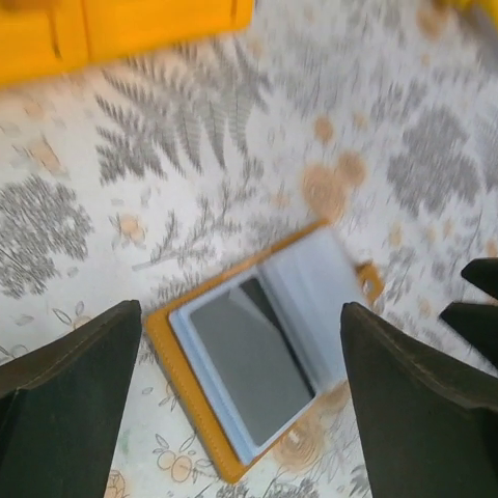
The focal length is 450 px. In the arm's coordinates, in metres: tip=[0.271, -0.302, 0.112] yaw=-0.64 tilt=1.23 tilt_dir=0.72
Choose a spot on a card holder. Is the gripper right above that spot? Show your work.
Card holder: at (266, 308)
Spot straight below the gripper: (138, 339)
Offset right in the image ≈ 0.073 m
Offset up in the image ≈ 0.022 m
Image right, in the arm's axes = (cos(yaw), sin(yaw)) = (cos(-0.64), sin(-0.64)) = (0.802, -0.597)
Image up, in the arm's axes = (-sin(yaw), cos(yaw)) = (0.597, 0.802)
Move = offset right × image right + offset up × image up = 0.073 × (0.802, -0.597) + 0.022 × (0.597, 0.802) = (0.072, -0.026) m
Goal = tip + move = (0.271, -0.302) + (0.072, -0.026) = (0.343, -0.328) m
Distance to move = √(0.072² + (-0.026)²) = 0.077 m
Lined up (within 0.02 m)? 0.077 ≥ 0.02, so no
